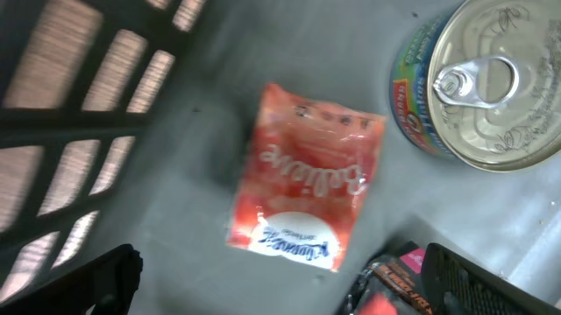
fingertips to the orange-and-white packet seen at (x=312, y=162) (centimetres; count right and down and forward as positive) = [+1.3, -2.2, +2.7]
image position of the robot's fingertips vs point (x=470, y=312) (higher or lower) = higher
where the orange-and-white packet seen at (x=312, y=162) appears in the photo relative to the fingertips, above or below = above
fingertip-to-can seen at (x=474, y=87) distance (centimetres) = 10.2
